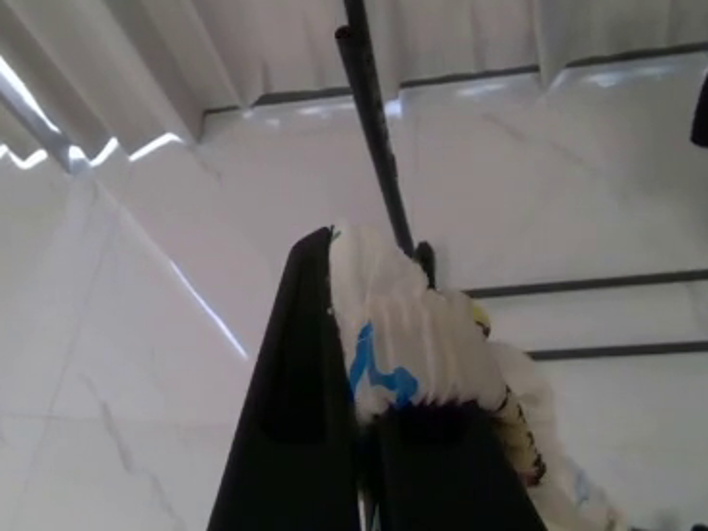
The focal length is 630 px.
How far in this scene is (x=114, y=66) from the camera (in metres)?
1.513

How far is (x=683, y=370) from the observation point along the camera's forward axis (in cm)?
114.4

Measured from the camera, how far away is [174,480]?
1201 millimetres

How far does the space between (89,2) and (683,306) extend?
1361mm

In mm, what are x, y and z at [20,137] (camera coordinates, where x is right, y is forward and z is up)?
(-962, 1696, 369)

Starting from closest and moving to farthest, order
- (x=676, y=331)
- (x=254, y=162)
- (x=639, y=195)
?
(x=676, y=331), (x=639, y=195), (x=254, y=162)

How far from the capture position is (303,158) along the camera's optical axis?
159.7 cm

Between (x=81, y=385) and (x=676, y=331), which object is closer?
(x=676, y=331)

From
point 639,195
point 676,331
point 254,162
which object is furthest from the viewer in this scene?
point 254,162

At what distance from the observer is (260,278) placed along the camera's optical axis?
4.671 feet

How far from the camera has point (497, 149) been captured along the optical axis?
1484mm

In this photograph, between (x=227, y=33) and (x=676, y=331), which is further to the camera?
(x=227, y=33)

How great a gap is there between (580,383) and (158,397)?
0.839 metres

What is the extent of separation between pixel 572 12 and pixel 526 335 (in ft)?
2.444

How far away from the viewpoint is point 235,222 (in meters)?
1.525

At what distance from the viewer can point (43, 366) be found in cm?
140.3

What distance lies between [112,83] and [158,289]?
1.846 ft

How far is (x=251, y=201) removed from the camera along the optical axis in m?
1.553

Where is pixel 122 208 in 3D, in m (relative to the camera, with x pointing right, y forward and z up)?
(-0.625, 1.624, 0.152)

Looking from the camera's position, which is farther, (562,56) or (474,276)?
(562,56)

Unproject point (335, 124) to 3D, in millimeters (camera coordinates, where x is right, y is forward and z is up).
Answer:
(-50, 1634, 368)

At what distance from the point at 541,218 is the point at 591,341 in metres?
0.292

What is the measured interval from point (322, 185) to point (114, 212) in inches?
22.56
